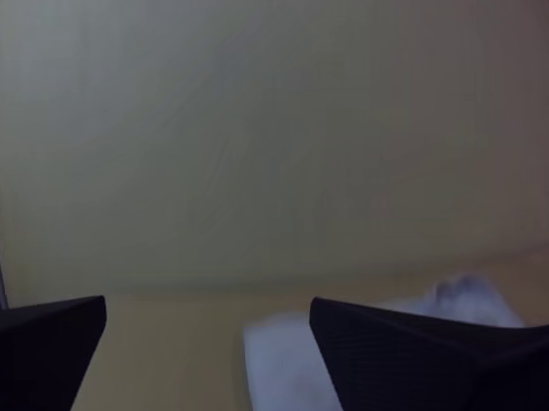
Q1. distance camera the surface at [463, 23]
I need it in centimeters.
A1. Along the camera's viewing axis, the surface at [463, 23] is 60.8 centimeters out.

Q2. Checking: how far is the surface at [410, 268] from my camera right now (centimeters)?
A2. Seen from the camera, the surface at [410, 268] lies at a depth of 62.9 centimeters.

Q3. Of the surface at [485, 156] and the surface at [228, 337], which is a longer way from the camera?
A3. Comparing the surface at [485, 156] with the surface at [228, 337], the object at greater depth is the surface at [485, 156].

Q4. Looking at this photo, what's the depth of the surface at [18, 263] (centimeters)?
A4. From where the picture was taken, the surface at [18, 263] is about 50.7 centimeters away.

